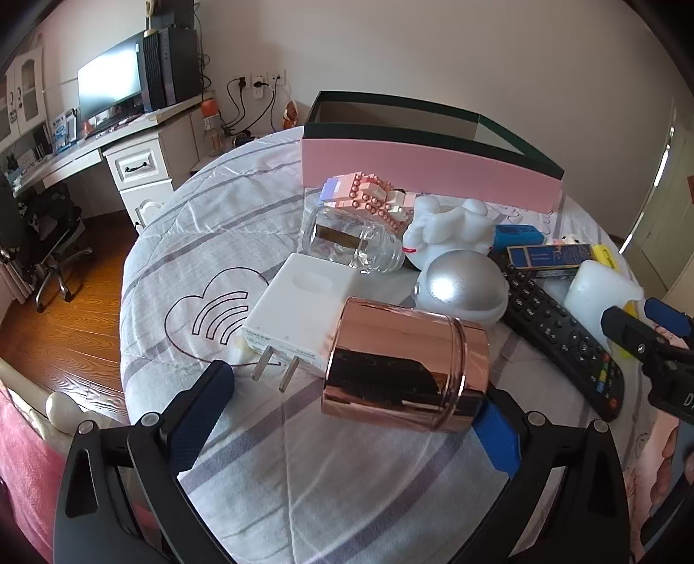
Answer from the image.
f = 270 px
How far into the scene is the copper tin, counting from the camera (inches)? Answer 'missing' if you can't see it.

3.1 inches.

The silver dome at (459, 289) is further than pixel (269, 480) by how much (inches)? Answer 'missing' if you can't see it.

1.1 inches.

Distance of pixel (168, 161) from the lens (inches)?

29.5 inches.

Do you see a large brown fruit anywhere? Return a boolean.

False

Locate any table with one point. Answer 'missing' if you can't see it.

(182, 243)

